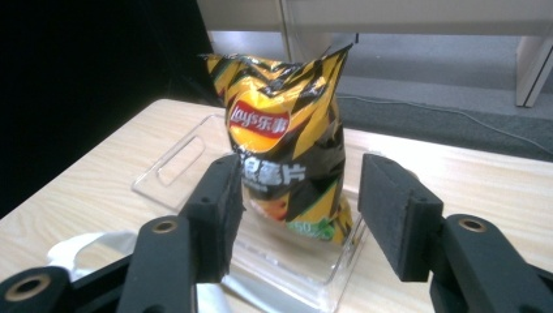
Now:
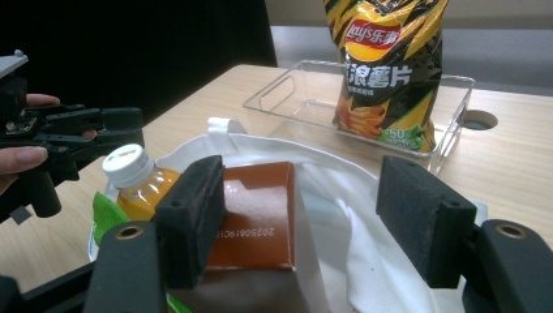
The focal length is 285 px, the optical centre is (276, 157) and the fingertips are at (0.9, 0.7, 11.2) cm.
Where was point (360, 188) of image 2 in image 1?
out of view
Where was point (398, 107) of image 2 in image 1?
[300, 200]
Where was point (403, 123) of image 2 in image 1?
[308, 216]
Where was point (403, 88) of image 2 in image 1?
[300, 183]
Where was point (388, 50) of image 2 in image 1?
[278, 140]
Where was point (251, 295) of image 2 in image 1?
out of view
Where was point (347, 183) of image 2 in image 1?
out of view
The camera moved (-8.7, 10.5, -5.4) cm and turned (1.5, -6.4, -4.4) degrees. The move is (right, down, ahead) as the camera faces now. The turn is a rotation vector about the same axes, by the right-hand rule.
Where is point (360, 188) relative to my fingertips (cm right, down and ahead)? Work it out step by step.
Same point in image 1: out of view, so can't triangulate
Depth by eye ≈ 23.0 cm
Right of the camera = (x - centre x) × depth / focal length = (360 - 276) × 23.0 / 285 = 6.8 cm
Down from the camera = (y - centre y) × depth / focal length = (188 - 157) × 23.0 / 285 = 2.5 cm
From the fingertips = (right, down, depth) - fingertips = (6.8, 2.5, 23.0) - (0.9, 0.7, 11.2) = (5.9, 1.8, 11.8) cm
Between the fingers? no
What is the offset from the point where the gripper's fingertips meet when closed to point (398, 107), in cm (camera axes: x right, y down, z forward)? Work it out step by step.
Same point in image 1: (300, 200)
Lens distortion: small
With the camera's turn undone = (300, 200) rotated by (-1.5, 6.4, 4.4) degrees = (329, 211)
Disparity in y = 211 - 107 = 104 px
Pixels from centre = 211 - 157 = 54 px
Depth = (focal length × move down - pixels from centre × move ahead) / disparity = (285 × 10.5 - 54 × (-5.4)) / 104 = (2992.5 - (-291.6)) / 104 = 3284.1 / 104 = 31.6 cm
Right of the camera = (x - centre x) × depth / focal length = (398 - 276) × 31.6 / 285 = 13.5 cm
Down from the camera = (y - centre y) × depth / focal length = (107 - 157) × 31.6 / 285 = -5.5 cm
From the fingertips = (right, down, depth) - fingertips = (13.5, -5.5, 31.6) - (0.9, 0.7, 11.2) = (12.6, -6.2, 20.4) cm
Between the fingers? no
